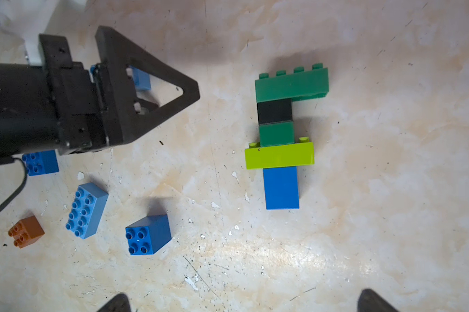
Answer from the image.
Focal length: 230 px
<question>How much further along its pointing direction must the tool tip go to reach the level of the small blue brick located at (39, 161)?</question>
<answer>0.219 m</answer>
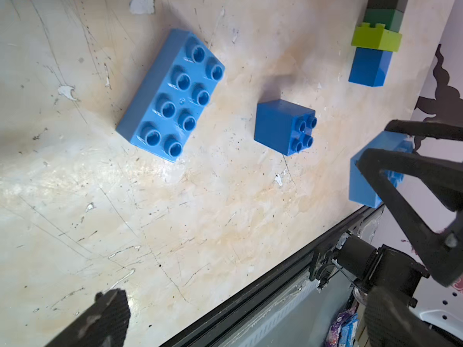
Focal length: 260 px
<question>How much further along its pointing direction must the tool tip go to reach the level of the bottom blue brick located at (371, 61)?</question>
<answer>0.253 m</answer>
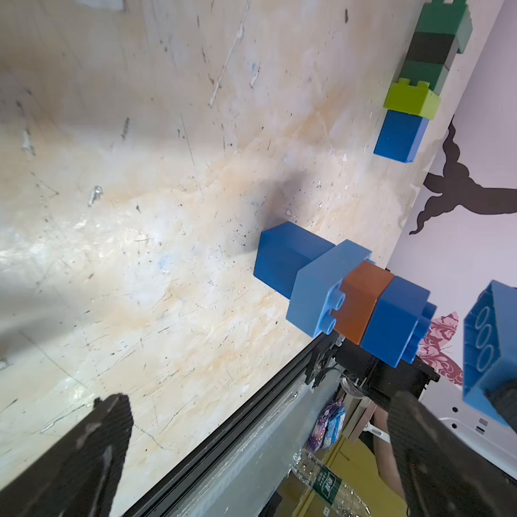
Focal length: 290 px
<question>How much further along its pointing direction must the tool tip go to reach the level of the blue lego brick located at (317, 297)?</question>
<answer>0.060 m</answer>
